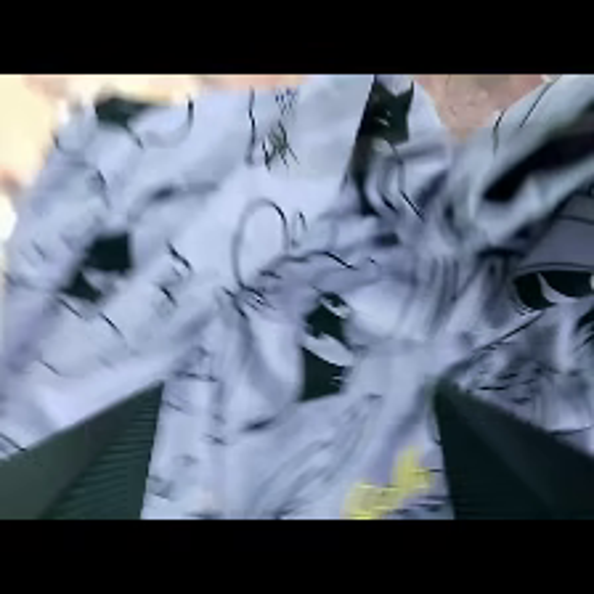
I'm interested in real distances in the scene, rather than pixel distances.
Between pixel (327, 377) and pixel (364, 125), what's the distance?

15.3 centimeters

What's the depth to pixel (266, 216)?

36.3 centimeters

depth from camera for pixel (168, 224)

35.4 centimeters

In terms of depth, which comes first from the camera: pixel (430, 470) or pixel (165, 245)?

pixel (165, 245)

